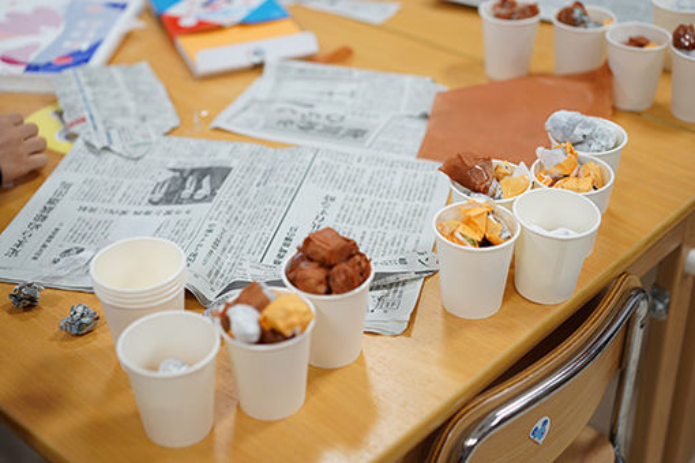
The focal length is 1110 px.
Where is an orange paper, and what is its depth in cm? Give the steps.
Pixel: (510, 115)
Edge pixels: (424, 139), (611, 87)
Apparent size = sqrt((611 - 424)**2 + (139 - 87)**2) = 194 px
Actual size ~ 19.8 cm
Depth = focal length * actual size / apparent size = 1110 * 19.8 / 194 = 113.3 cm
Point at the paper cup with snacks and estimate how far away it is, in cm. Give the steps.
Pixel: (333, 294)
Edge pixels: (323, 229), (342, 365)
Apparent size = sqrt((342 - 323)**2 + (365 - 229)**2) = 137 px
Actual size ~ 9.6 cm
Depth = focal length * actual size / apparent size = 1110 * 9.6 / 137 = 77.8 cm
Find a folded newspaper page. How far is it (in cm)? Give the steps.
Pixel: (333, 108)
Edge pixels: (226, 108), (428, 110)
Apparent size = sqrt((428 - 226)**2 + (110 - 108)**2) = 202 px
Actual size ~ 21.4 cm
Depth = focal length * actual size / apparent size = 1110 * 21.4 / 202 = 117.6 cm
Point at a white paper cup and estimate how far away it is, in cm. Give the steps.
Pixel: (172, 391)
Edge pixels: (162, 312), (181, 445)
Apparent size = sqrt((181 - 162)**2 + (445 - 312)**2) = 134 px
Actual size ~ 9.0 cm
Depth = focal length * actual size / apparent size = 1110 * 9.0 / 134 = 74.6 cm
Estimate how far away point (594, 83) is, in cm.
114.6
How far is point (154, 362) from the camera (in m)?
0.768
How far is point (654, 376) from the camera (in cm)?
113.9
